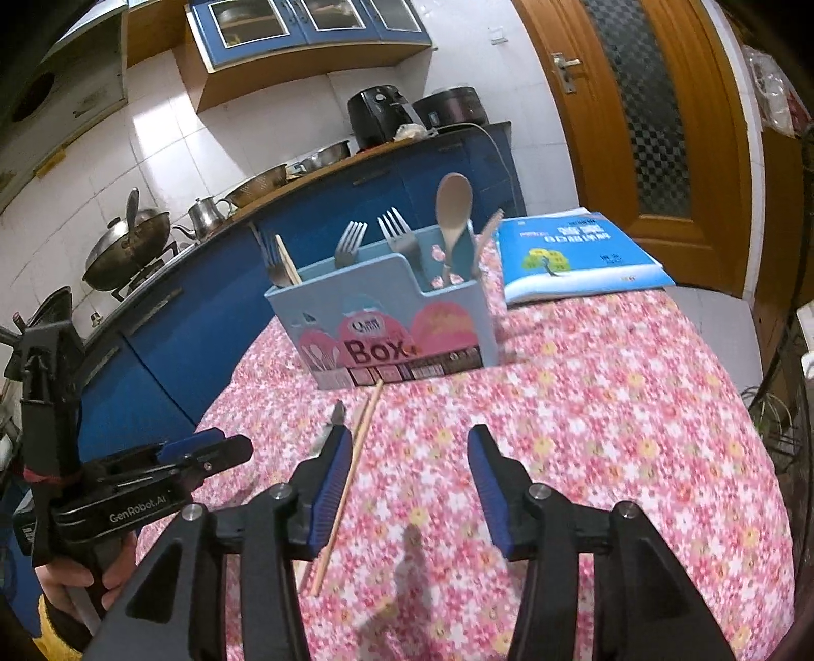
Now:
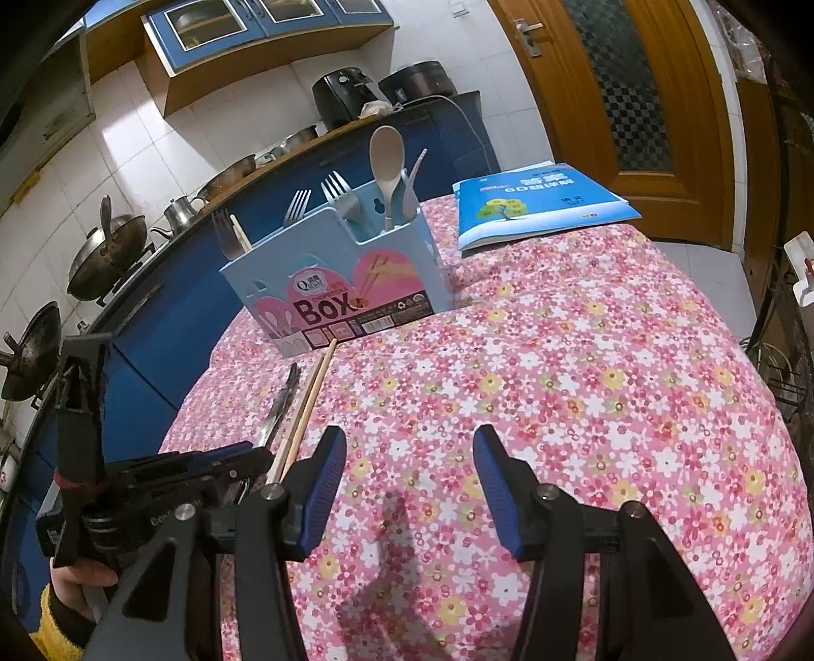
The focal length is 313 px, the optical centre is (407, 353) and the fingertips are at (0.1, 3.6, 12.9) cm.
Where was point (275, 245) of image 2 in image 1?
[333, 282]
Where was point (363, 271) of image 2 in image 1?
[423, 321]
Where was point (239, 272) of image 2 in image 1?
[287, 301]
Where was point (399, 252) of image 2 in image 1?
[460, 306]
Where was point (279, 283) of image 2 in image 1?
[331, 319]
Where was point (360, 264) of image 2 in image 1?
[421, 314]
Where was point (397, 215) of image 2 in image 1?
[456, 265]
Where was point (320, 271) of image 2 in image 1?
[379, 316]
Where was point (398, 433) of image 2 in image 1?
[455, 486]
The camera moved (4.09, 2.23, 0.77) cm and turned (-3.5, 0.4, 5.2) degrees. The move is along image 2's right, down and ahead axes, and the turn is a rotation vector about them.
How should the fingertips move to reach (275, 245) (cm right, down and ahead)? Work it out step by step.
In image 1: (333, 282)
Lens distortion: too large to triangulate
Depth by eye ≈ 22.1 cm
Right of the camera ≈ -10.5 cm
Down from the camera ≈ -8.6 cm
From the fingertips = (right, down, depth) - fingertips = (-10.5, -8.6, 22.1) - (0.1, 3.6, 12.9) = (-10.6, -12.2, 9.2) cm
If I closed now, would that point be between the fingertips? no
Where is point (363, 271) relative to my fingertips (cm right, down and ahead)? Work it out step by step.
In image 1: (423, 321)
Lens distortion: small
Without the rotation = (423, 321) rotated by (3.5, -0.4, -5.2) degrees = (417, 300)
Shift in x = 417 - 363 = 54 px
Pixels from centre = 417 - 407 = 10 px
Depth = (focal length · move right - pixels from centre · move ahead) / shift = (313 · 4.09 - 10 · 0.77) / 54 = (1280.17 - 7.7) / 54 = 1272.47 / 54 = 23.6 cm
Right of the camera ≈ -3.4 cm
Down from the camera ≈ -6.4 cm
From the fingertips = (right, down, depth) - fingertips = (-3.4, -6.4, 23.6) - (0.1, 3.6, 12.9) = (-3.5, -10.0, 10.7) cm
If I closed now, would that point be between the fingertips? no
